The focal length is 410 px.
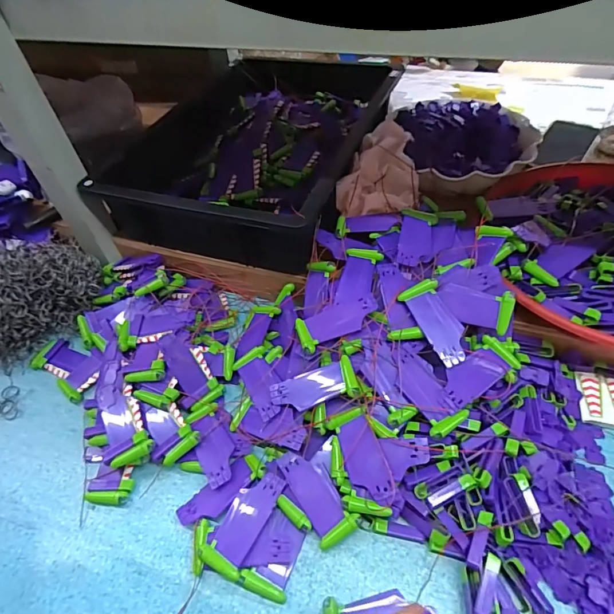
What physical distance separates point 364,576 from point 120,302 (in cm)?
41.9

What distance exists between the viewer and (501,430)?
37.8cm

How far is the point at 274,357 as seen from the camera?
473mm

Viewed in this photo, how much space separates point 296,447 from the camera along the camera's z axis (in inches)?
15.52

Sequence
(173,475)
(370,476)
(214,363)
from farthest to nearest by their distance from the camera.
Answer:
1. (214,363)
2. (173,475)
3. (370,476)

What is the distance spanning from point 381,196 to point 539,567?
40.7 cm

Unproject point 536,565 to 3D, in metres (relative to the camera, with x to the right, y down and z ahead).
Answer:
(0.191, 0.215, 0.344)

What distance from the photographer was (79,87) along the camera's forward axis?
0.65 meters

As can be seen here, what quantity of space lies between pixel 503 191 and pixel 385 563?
1.508ft

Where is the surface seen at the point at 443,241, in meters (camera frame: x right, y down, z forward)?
(0.156, -0.074, 0.472)

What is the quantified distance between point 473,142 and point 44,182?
0.57 m

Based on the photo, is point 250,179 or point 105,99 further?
point 105,99

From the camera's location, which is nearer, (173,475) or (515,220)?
(173,475)

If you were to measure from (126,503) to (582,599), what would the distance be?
406 mm

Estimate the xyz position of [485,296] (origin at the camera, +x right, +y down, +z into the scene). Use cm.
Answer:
(17.9, -1.1, 41.5)

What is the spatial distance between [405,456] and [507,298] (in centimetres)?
18.2

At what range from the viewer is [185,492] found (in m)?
0.41

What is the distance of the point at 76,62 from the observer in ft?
2.83

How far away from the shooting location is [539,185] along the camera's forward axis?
0.55 m

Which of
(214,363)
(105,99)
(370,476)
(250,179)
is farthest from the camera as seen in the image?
(105,99)

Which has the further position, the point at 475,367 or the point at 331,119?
the point at 331,119

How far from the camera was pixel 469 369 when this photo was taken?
404mm

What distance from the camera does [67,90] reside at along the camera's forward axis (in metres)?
0.64
